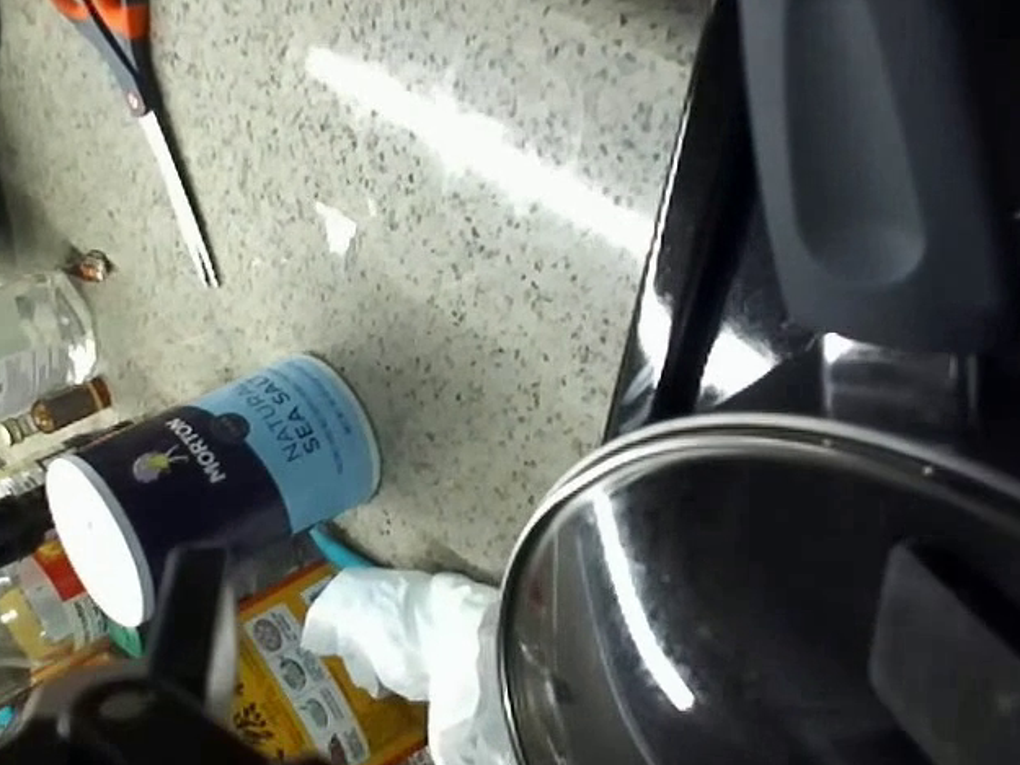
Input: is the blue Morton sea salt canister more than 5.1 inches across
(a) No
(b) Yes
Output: (a) No
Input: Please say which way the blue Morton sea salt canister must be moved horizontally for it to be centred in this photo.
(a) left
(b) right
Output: (b) right
